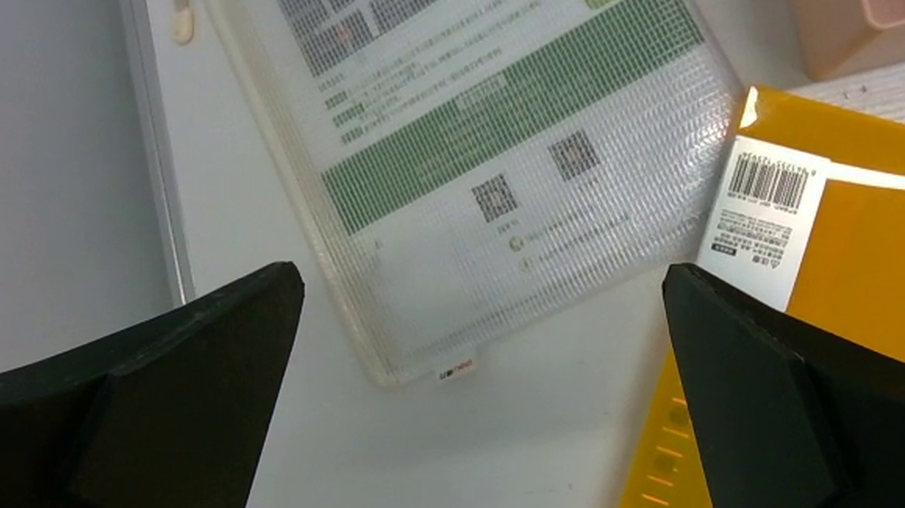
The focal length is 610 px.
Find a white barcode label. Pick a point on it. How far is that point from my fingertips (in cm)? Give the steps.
Where the fingertips would meet: at (480, 277), depth ≈ 14.9 cm
White barcode label: at (761, 218), depth ≈ 26.5 cm
Ahead = object depth - fingertip depth = 26.5 - 14.9 = 11.6 cm
Right of the fingertips ≈ 11.8 cm
Down from the fingertips ≈ -1.3 cm
Straight-line distance = √(ahead² + right² + down²) = √(11.6² + 11.8² + (-1.3)²) = 16.6 cm
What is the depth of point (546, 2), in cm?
30.6
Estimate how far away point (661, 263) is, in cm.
29.2
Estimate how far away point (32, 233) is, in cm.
37.9
